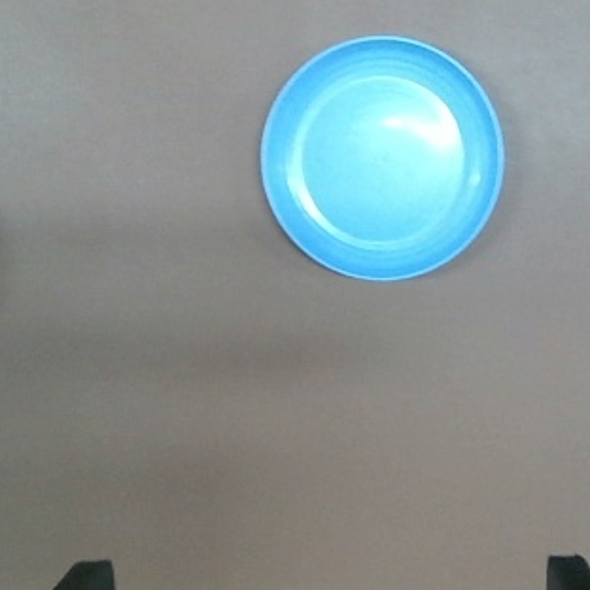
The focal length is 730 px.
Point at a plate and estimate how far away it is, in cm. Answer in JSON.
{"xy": [382, 135], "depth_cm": 61.1}
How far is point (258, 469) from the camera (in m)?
0.685
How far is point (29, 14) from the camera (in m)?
0.609
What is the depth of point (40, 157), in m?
0.634
